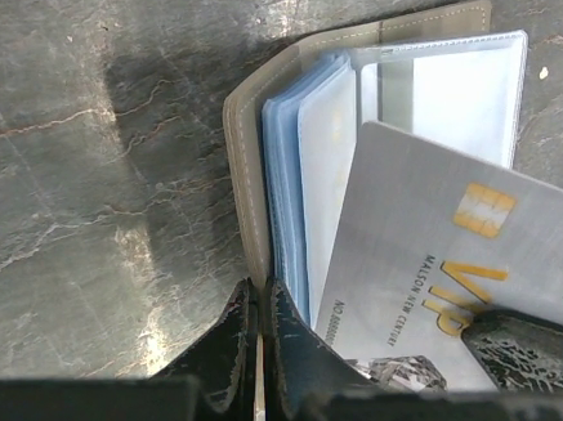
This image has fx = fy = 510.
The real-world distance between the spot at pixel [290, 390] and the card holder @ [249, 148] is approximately 7.1 centimeters.
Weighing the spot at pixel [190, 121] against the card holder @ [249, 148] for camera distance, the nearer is the card holder @ [249, 148].
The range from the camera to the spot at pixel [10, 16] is 12.2 centimeters.
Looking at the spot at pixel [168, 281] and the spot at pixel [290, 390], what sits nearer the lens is the spot at pixel [290, 390].
